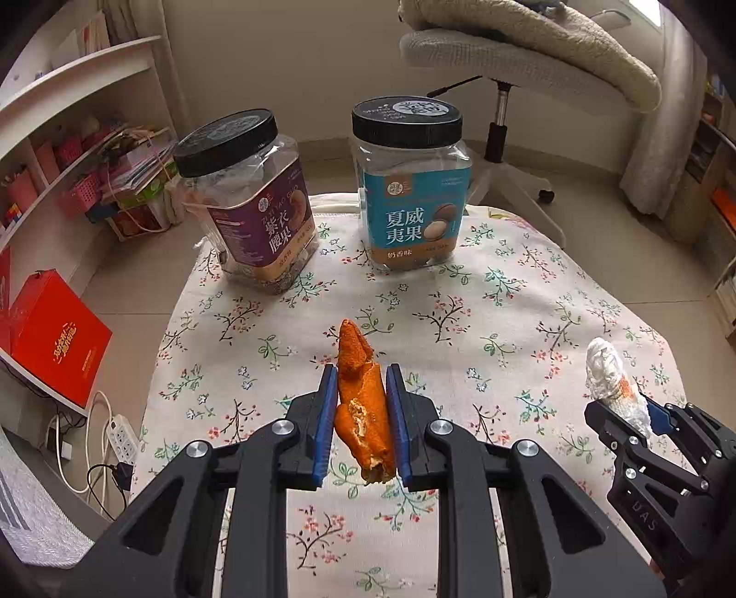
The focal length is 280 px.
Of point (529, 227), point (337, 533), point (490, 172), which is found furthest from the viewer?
point (490, 172)

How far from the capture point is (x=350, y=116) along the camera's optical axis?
2.972 feet

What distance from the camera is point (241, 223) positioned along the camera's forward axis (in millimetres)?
205

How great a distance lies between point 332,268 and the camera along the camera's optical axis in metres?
0.297

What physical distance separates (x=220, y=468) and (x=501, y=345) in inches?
9.24

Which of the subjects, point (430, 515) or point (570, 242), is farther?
point (570, 242)

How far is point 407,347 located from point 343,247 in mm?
140

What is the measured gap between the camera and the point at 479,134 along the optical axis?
0.935m

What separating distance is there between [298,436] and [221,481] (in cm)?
2.7

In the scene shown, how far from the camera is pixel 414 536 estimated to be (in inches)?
5.82

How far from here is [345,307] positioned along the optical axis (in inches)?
10.49

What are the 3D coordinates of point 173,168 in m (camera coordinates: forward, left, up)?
(0.801, 0.708, 0.511)

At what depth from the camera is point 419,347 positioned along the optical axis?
0.777 ft

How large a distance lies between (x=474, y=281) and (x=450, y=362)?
92mm

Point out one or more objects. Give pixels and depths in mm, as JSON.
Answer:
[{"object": "orange peel", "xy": [361, 400], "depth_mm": 102}]

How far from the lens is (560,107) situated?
747mm

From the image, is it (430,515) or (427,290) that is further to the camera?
(427,290)

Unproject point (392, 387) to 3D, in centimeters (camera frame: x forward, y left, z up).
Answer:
(10.3, -1.1, -3.1)
